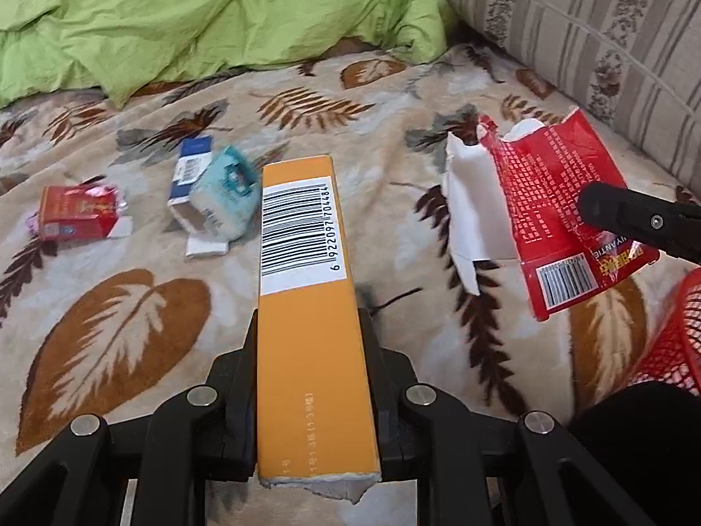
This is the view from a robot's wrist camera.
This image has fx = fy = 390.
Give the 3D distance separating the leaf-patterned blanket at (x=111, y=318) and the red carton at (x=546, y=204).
27.2 cm
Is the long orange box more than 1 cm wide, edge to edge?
yes
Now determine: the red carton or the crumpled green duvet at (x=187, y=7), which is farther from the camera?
the crumpled green duvet
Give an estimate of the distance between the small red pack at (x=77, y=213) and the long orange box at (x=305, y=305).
28.9 cm
